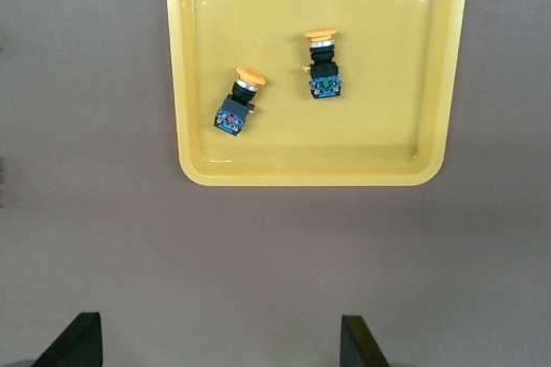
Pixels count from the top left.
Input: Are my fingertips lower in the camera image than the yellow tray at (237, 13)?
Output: Yes
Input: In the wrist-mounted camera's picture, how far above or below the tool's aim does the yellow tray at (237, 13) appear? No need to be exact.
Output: Up: 22 cm
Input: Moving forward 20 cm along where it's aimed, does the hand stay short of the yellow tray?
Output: Yes
